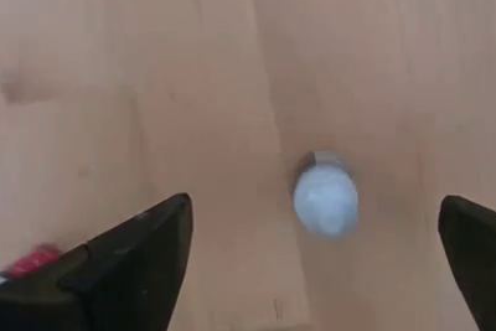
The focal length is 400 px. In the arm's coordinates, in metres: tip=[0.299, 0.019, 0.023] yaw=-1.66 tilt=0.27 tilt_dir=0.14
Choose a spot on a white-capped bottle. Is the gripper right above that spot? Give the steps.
White-capped bottle: pixel (325, 197)
Going straight down, the gripper lands at: (314, 225)
Gap right in the picture ≈ 0.003 m
Gap up in the picture ≈ 0.007 m
Picture right, in the arm's axes = (cos(yaw), sin(yaw)) = (cos(-1.66), sin(-1.66)) = (-0.089, -0.996)
Picture up, in the arm's axes = (-sin(yaw), cos(yaw)) = (0.996, -0.089)
Move = gap right × picture right + gap up × picture up = 0.003 × (-0.089, -0.996) + 0.007 × (0.996, -0.089) = (0.007, -0.004) m
Goal = tip + move = (0.299, 0.019) + (0.007, -0.004) = (0.306, 0.015) m
Distance to move = √(0.007² + (-0.004)²) = 0.008 m
Lined up (within 0.02 m)? 0.008 < 0.02, so yes
